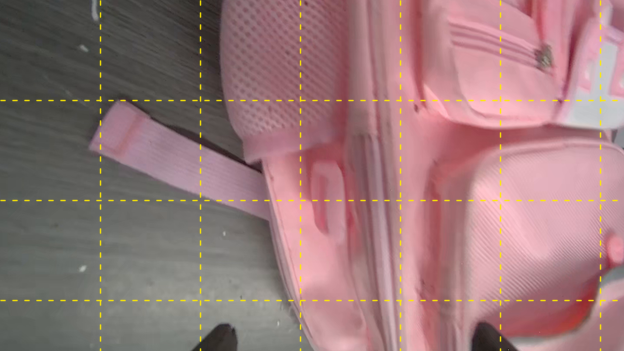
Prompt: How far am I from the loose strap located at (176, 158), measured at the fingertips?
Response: 13.3 cm.

